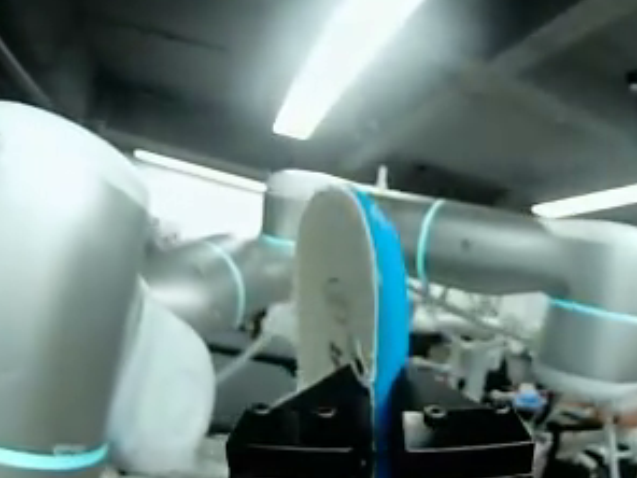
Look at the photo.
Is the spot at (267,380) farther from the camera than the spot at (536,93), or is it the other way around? The spot at (536,93)
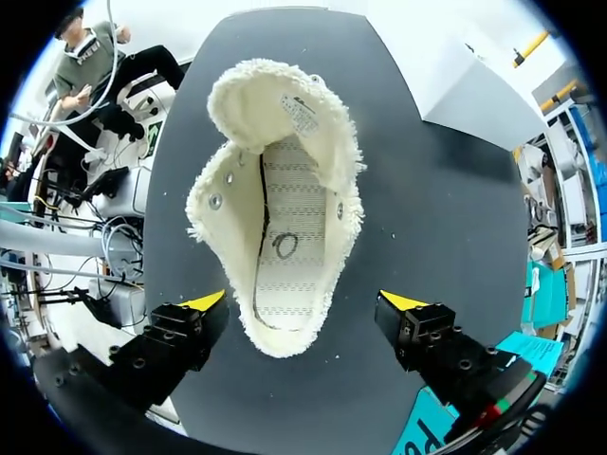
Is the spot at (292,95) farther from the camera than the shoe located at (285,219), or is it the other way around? The shoe located at (285,219)
